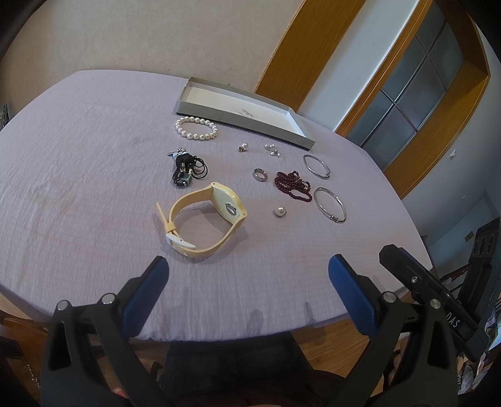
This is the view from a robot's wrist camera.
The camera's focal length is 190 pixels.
Of the two, the yellow watch seen at (228, 205) and the shallow grey box seen at (207, 99), which is closest to the camera?
The yellow watch

the yellow watch seen at (228, 205), width
~0.074 metres

